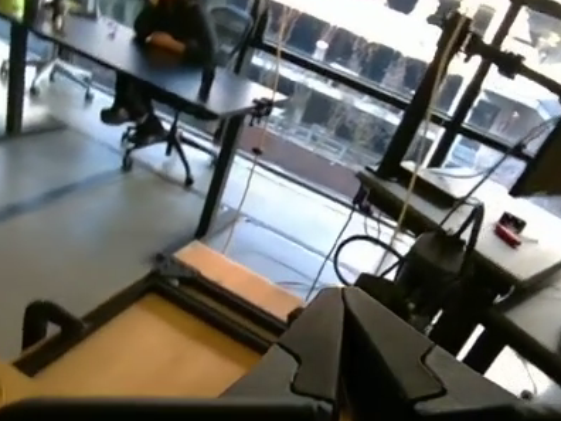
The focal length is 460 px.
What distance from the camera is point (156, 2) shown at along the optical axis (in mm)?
2596

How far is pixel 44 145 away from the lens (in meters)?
2.840

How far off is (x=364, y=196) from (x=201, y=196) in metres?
1.859

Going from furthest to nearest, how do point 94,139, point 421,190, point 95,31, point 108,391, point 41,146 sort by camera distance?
point 94,139 > point 41,146 > point 95,31 > point 421,190 > point 108,391

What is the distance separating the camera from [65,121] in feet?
10.531

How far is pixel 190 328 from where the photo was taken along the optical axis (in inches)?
26.77

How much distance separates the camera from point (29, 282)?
179.9cm

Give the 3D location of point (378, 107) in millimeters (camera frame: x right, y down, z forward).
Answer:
(709, -741, 3302)

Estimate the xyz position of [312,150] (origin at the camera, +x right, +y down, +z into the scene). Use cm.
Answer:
(24.6, -45.3, 353.7)

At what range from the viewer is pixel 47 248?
2010mm

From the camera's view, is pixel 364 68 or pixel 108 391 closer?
pixel 108 391

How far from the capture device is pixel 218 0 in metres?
3.403

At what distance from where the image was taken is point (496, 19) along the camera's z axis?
294.9 centimetres

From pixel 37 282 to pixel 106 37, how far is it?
4.220 ft

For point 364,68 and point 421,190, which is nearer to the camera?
point 421,190

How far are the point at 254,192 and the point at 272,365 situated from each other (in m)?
3.094

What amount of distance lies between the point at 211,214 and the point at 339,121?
1.440m

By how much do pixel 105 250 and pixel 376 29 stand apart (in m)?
2.299

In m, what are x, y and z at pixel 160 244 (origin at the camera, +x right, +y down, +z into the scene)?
(-0.601, 0.173, 2.321)

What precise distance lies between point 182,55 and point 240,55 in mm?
932

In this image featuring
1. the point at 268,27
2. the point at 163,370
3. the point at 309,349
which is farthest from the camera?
the point at 268,27

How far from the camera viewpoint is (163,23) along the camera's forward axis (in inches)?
102.58
